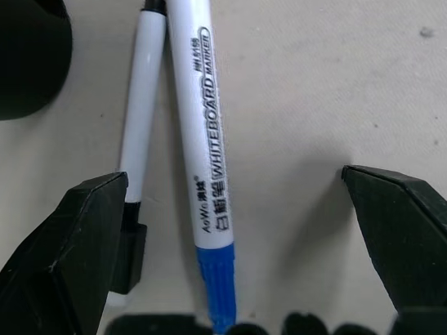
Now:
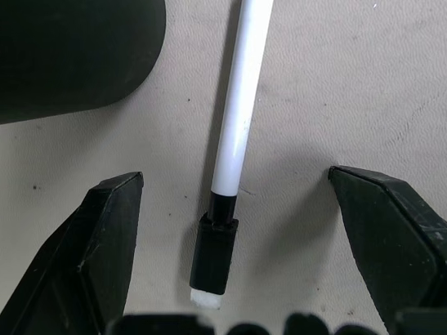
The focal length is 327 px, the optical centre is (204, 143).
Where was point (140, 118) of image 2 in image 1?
[62, 131]
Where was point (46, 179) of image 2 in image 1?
out of view
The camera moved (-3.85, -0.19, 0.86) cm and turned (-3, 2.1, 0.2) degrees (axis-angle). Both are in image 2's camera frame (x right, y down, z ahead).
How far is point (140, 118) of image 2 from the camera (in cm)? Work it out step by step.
Same point in image 1: (62, 131)
Lens distortion: small
Corrected for the turn = (62, 131) rotated by (3, -2.1, -0.2) degrees = (47, 114)
Parallax in x = 47 - 140 = -93 px
Pixels from centre = 47 - 204 = -157 px
Depth = (focal length × move right - pixels from centre × move ahead) / parallax = (327 × (-3.85) - (-157) × 0.86) / (-93) = (-1258.95 - (-135.02)) / (-93) = -1123.93 / (-93) = 12.1 cm
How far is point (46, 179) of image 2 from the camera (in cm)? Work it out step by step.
Same point in image 1: out of view, so can't triangulate
Estimated depth ≈ 13.1 cm
